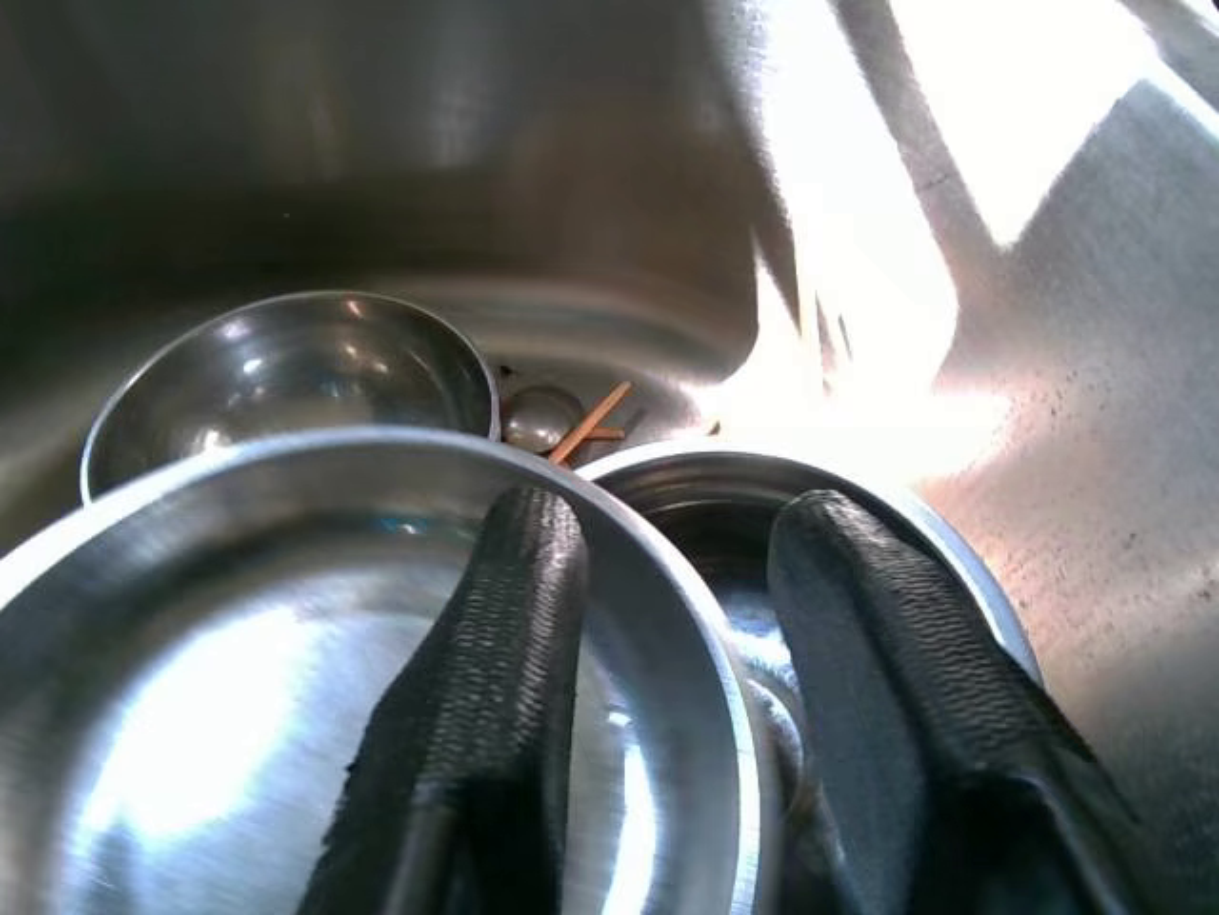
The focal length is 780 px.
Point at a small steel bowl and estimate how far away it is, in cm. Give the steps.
Position in the image: (307, 361)
Edges: (101, 411), (476, 354)
Apparent size = √((476 - 101)² + (411 - 354)²) = 379 px
Physical size ≈ 15.0 cm
Distance from the camera = focal length · physical size / apparent size = 780 · 15.0 / 379 = 30.9 cm
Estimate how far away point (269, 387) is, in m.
0.332
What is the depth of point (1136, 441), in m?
0.182
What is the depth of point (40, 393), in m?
0.332
